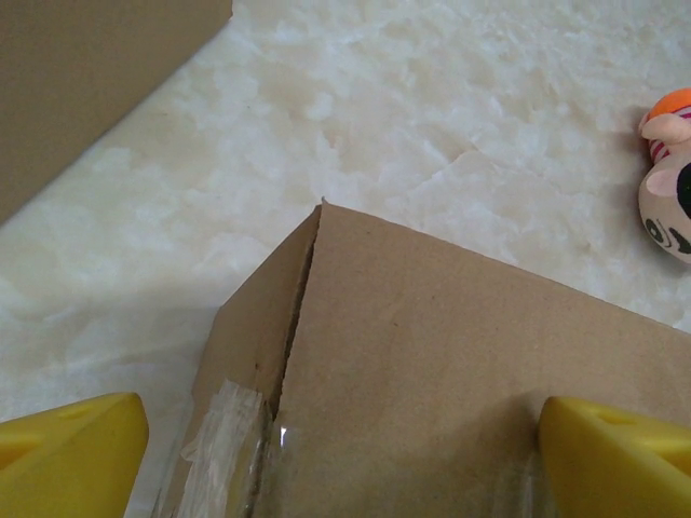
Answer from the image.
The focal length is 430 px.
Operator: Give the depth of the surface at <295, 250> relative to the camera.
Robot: The camera is 0.099 m from the surface at <295, 250>.
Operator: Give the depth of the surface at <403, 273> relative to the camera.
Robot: The camera is 0.096 m from the surface at <403, 273>.
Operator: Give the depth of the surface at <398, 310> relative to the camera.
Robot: The camera is 0.092 m from the surface at <398, 310>.
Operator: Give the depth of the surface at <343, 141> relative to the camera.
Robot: The camera is 0.288 m from the surface at <343, 141>.
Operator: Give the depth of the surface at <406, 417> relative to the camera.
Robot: The camera is 0.085 m from the surface at <406, 417>.
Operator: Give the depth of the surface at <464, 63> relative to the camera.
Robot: The camera is 0.351 m from the surface at <464, 63>.
